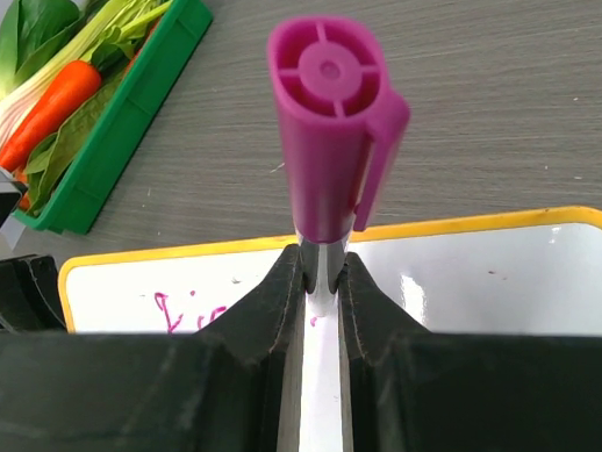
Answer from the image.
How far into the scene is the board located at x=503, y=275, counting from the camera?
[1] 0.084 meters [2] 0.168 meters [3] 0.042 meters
[2] 0.168 meters
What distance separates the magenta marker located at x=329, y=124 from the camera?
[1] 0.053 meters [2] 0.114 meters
[1] 0.053 meters
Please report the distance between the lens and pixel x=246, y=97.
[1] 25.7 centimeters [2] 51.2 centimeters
[2] 51.2 centimeters
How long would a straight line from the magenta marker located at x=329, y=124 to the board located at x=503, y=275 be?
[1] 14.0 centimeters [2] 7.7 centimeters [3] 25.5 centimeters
[1] 14.0 centimeters
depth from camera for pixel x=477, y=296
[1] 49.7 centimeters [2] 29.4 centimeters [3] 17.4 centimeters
[3] 17.4 centimeters
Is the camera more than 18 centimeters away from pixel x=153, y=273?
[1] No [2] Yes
[2] Yes
